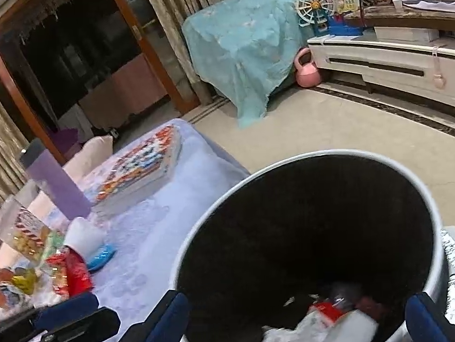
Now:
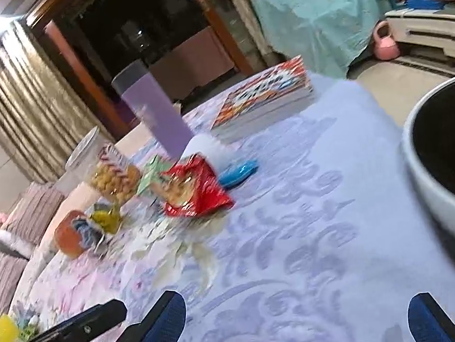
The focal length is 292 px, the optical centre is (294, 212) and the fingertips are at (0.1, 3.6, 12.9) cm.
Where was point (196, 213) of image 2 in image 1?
[69, 295]
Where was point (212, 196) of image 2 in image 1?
[80, 281]
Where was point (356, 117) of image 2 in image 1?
[184, 207]
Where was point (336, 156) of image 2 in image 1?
[152, 255]
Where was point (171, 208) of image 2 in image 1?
[57, 287]
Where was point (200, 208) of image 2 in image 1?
[71, 292]
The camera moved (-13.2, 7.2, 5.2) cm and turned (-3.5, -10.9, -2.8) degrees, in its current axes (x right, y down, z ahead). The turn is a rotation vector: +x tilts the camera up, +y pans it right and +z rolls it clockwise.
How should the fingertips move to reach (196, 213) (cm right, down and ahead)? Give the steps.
In image 1: (69, 295)
Lens distortion: too large to triangulate
Depth ≈ 27.0 cm
Right of the camera ≈ -9.4 cm
Down from the camera ≈ 0.1 cm
From the fingertips = (right, down, depth) - fingertips = (-9.4, 0.1, 27.0) - (0.1, 3.6, 12.9) = (-9.5, -3.5, 14.1) cm
Is that point where the fingertips would close? no
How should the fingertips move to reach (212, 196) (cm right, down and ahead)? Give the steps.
In image 1: (80, 281)
Lens distortion: too large to triangulate
Depth ≈ 28.5 cm
Right of the camera ≈ -8.2 cm
Down from the camera ≈ -1.6 cm
From the fingertips = (right, down, depth) - fingertips = (-8.2, -1.6, 28.5) - (0.1, 3.6, 12.9) = (-8.3, -5.2, 15.6) cm
Is that point where the fingertips would close? no
